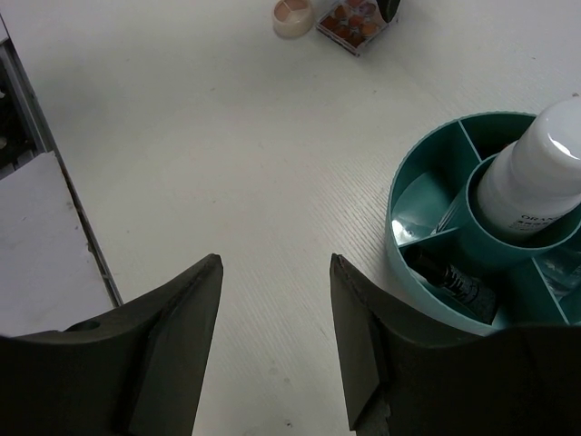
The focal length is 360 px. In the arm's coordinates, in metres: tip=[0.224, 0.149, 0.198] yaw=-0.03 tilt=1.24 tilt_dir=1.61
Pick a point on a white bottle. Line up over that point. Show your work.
White bottle: pixel (537, 168)
Going straight down, the gripper lands at: (321, 310)
Gap right in the picture ≈ 0.114 m
Gap up in the picture ≈ 0.039 m
Picture right, in the arm's axes = (cos(yaw), sin(yaw)) = (cos(-0.03), sin(-0.03)) = (1.000, -0.030)
Picture up, in the arm's axes = (-sin(yaw), cos(yaw)) = (0.030, 1.000)
Move = gap right · picture right + gap up · picture up = 0.114 · (1.000, -0.030) + 0.039 · (0.030, 1.000) = (0.115, 0.036) m
Target = tip + move = (0.224, 0.149) + (0.115, 0.036) = (0.339, 0.185) m
Length of the move = √(0.115² + 0.036²) = 0.121 m
Lined up already (within 0.02 m)? 0.121 ≥ 0.02, so no
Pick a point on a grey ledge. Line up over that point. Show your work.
Grey ledge: pixel (41, 263)
Going straight down, the gripper lands at: (321, 310)
Gap right in the picture ≈ -0.312 m
Gap up in the picture ≈ 0.054 m
Picture right, in the arm's axes = (cos(yaw), sin(yaw)) = (cos(-0.03), sin(-0.03)) = (1.000, -0.030)
Picture up, in the arm's axes = (-sin(yaw), cos(yaw)) = (0.030, 1.000)
Move = gap right · picture right + gap up · picture up = -0.312 · (1.000, -0.030) + 0.054 · (0.030, 1.000) = (-0.310, 0.063) m
Target = tip + move = (0.224, 0.149) + (-0.310, 0.063) = (-0.086, 0.212) m
Length of the move = √((-0.310)² + 0.063²) = 0.316 m
Lined up already (within 0.02 m)? 0.316 ≥ 0.02, so no
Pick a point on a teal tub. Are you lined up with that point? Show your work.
Teal tub: pixel (397, 257)
Going straight down, the gripper lands at: (321, 310)
Gap right in the picture ≈ 0.061 m
Gap up in the picture ≈ 0.025 m
Picture right, in the arm's axes = (cos(yaw), sin(yaw)) = (cos(-0.03), sin(-0.03)) = (1.000, -0.030)
Picture up, in the arm's axes = (-sin(yaw), cos(yaw)) = (0.030, 1.000)
Move = gap right · picture right + gap up · picture up = 0.061 · (1.000, -0.030) + 0.025 · (0.030, 1.000) = (0.062, 0.023) m
Target = tip + move = (0.224, 0.149) + (0.062, 0.023) = (0.286, 0.172) m
Length of the move = √(0.062² + 0.023²) = 0.066 m
Lined up (within 0.02 m)? 0.066 ≥ 0.02, so no
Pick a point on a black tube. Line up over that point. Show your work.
Black tube: pixel (449, 277)
Going straight down, the gripper lands at: (321, 310)
Gap right in the picture ≈ 0.094 m
Gap up in the picture ≈ 0.011 m
Picture right, in the arm's axes = (cos(yaw), sin(yaw)) = (cos(-0.03), sin(-0.03)) = (1.000, -0.030)
Picture up, in the arm's axes = (-sin(yaw), cos(yaw)) = (0.030, 1.000)
Move = gap right · picture right + gap up · picture up = 0.094 · (1.000, -0.030) + 0.011 · (0.030, 1.000) = (0.094, 0.008) m
Target = tip + move = (0.224, 0.149) + (0.094, 0.008) = (0.318, 0.157) m
Length of the move = √(0.094² + 0.008²) = 0.094 m
Lined up already (within 0.02 m)? 0.094 ≥ 0.02, so no
